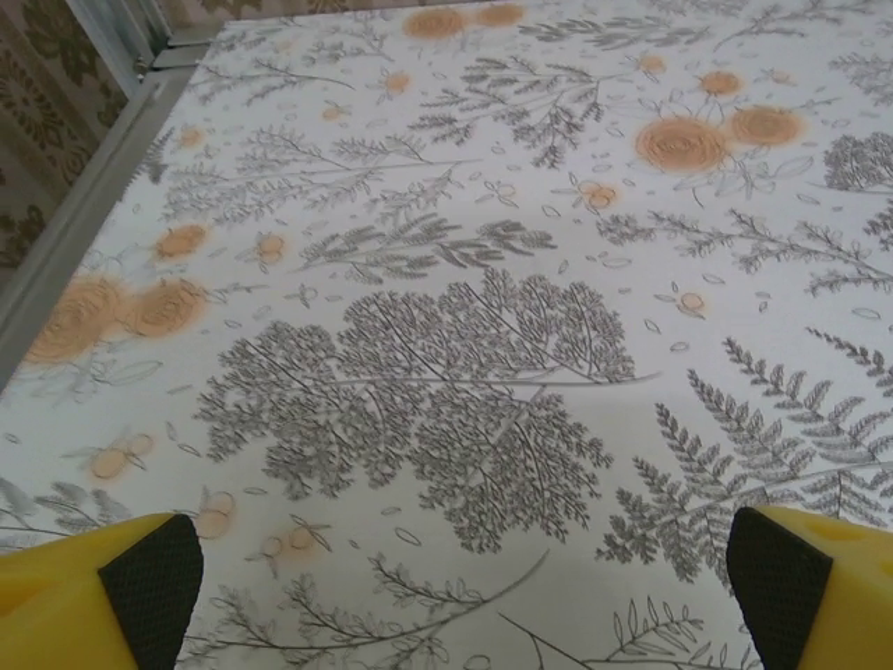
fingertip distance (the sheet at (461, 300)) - 5 inches
